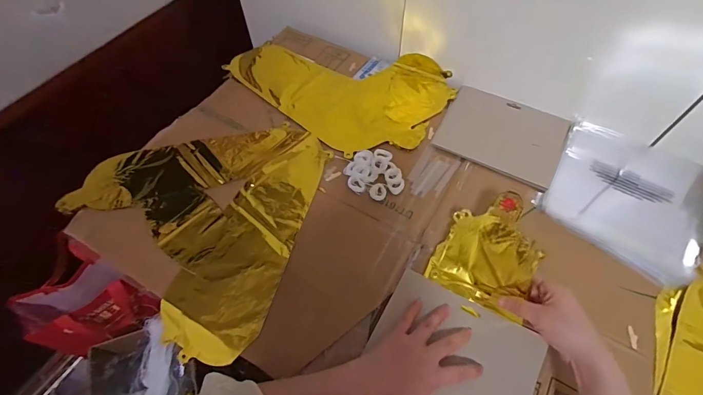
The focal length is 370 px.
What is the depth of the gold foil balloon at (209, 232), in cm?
56.1
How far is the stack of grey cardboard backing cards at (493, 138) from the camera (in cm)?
63.1
